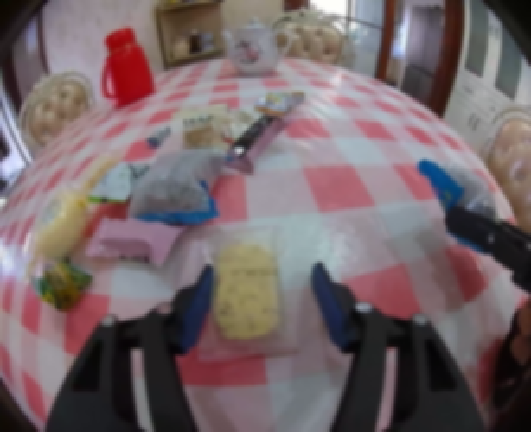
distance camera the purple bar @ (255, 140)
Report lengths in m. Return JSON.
{"estimate_m": 0.19}
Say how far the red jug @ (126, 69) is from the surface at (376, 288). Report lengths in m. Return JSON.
{"estimate_m": 0.64}
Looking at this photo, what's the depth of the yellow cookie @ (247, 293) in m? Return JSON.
{"estimate_m": 0.10}
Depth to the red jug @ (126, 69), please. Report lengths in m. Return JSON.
{"estimate_m": 0.33}
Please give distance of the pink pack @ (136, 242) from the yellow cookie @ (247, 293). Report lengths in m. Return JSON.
{"estimate_m": 0.08}
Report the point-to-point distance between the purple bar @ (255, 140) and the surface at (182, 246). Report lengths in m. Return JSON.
{"estimate_m": 0.12}
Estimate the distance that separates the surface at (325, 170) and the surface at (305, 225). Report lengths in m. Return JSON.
{"estimate_m": 0.07}
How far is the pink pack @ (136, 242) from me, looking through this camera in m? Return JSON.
{"estimate_m": 0.12}
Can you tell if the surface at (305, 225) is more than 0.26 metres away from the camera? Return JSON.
{"estimate": false}
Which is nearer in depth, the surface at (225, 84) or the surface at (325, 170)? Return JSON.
{"estimate": "surface at (325, 170)"}
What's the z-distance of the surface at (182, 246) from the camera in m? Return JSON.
{"estimate_m": 0.14}
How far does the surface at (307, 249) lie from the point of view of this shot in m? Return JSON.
{"estimate_m": 0.14}
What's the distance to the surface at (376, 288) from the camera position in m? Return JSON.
{"estimate_m": 0.12}
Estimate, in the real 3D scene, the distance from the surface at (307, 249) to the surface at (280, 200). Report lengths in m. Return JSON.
{"estimate_m": 0.05}
